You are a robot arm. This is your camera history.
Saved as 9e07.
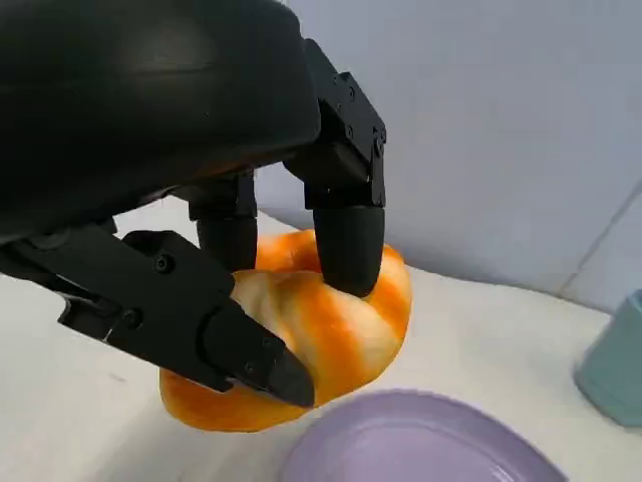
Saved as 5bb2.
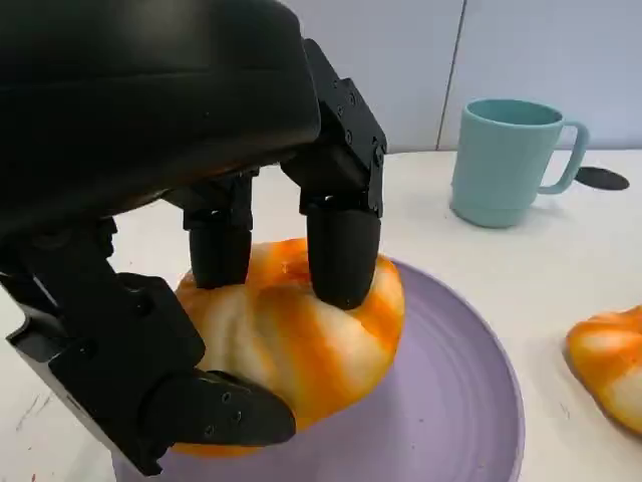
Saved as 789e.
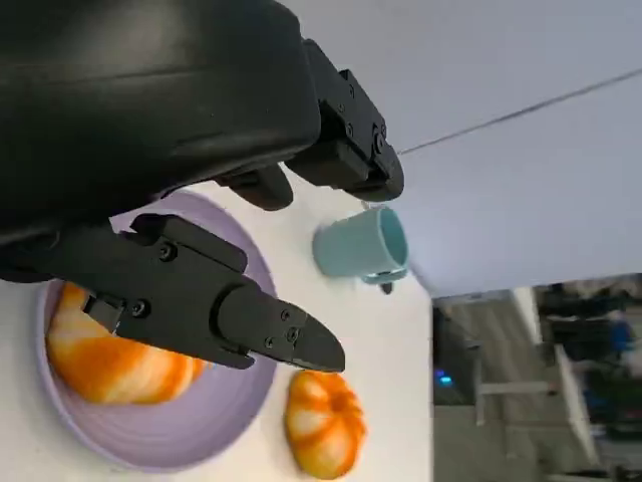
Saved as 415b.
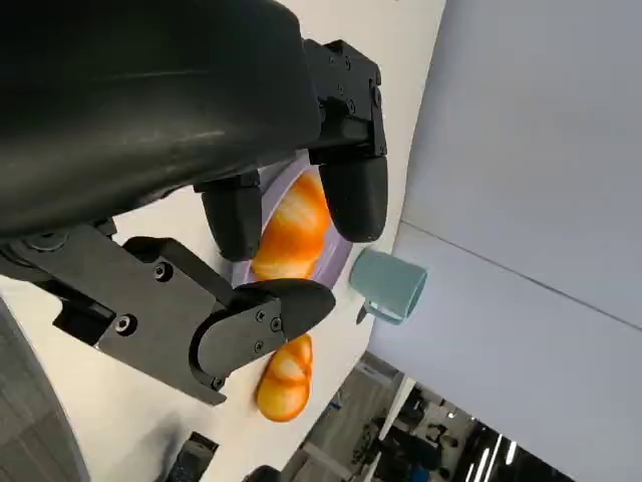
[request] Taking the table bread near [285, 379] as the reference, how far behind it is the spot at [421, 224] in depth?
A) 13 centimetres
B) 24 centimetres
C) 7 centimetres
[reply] B
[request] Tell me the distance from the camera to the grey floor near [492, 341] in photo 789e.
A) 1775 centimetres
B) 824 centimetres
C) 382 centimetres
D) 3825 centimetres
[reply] C
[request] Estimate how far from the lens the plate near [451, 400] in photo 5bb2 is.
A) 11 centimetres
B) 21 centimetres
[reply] B
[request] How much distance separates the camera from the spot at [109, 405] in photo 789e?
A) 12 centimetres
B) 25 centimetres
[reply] B
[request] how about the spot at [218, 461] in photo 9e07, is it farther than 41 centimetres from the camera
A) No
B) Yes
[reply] A
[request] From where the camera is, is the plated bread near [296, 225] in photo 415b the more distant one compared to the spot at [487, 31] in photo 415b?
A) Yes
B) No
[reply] B
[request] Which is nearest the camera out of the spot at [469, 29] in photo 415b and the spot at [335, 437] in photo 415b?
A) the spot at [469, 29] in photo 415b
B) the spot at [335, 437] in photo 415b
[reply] A
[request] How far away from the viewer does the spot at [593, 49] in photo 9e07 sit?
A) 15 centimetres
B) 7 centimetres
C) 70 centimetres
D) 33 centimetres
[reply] D
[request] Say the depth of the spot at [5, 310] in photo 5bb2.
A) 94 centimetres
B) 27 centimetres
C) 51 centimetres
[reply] B
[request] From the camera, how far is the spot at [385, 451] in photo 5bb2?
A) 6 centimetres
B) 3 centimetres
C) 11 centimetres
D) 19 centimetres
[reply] D
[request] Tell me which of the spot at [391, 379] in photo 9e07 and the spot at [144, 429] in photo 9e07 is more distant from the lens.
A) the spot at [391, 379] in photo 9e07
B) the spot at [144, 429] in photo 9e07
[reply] A
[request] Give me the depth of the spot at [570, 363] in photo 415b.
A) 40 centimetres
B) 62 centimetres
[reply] B
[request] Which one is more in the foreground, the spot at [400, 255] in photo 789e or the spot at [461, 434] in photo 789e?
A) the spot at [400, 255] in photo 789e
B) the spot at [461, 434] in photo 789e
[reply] A
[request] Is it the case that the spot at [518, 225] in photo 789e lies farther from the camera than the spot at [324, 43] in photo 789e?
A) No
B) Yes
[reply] B
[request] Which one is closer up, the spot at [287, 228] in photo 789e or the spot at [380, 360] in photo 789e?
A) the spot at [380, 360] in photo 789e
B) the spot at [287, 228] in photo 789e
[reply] B
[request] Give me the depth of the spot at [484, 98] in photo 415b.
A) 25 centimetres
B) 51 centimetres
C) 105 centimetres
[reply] B
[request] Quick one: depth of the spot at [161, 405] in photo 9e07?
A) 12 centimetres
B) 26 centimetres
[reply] B
